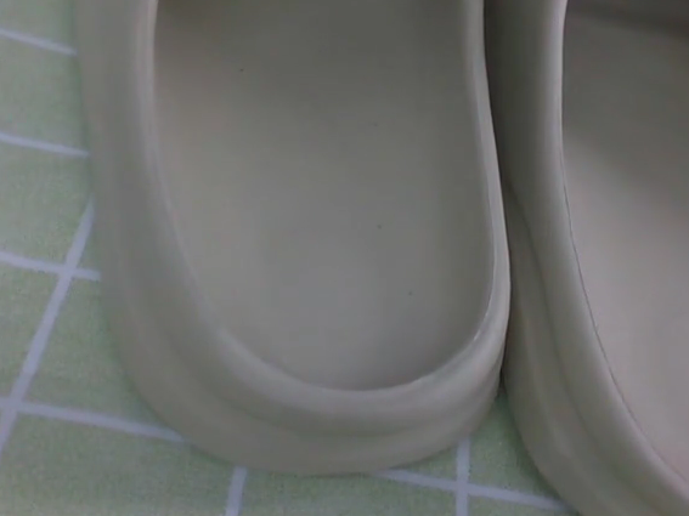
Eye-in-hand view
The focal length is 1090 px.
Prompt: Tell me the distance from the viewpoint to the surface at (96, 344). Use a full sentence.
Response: Looking through the camera, the surface at (96, 344) is about 9.6 inches away.

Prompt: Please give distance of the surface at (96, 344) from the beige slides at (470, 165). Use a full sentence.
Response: distance from the surface at (96, 344) to the beige slides at (470, 165) is roughly 3.7 inches

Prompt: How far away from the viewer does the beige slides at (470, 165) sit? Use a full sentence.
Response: From the viewpoint of this photo, the beige slides at (470, 165) is 10.2 inches away.

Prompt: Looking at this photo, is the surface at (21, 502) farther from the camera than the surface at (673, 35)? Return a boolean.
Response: false

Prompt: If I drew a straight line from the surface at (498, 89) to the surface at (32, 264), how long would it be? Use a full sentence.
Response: The distance of the surface at (498, 89) from the surface at (32, 264) is about 4.8 inches.

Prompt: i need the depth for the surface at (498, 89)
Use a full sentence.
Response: From the viewpoint of this photo, the surface at (498, 89) is 10.9 inches away.

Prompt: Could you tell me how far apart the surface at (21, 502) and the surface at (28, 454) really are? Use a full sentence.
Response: Taking depth into account, the surface at (21, 502) and the surface at (28, 454) are 0.4 inches apart.

